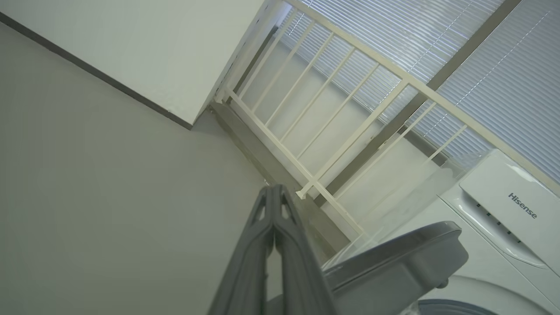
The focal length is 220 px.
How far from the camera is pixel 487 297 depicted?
0.35 meters

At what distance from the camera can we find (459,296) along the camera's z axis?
0.37m

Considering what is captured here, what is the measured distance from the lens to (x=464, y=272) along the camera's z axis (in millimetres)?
355

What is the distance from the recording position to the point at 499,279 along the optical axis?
1.086 ft

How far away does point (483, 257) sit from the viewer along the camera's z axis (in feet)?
1.11
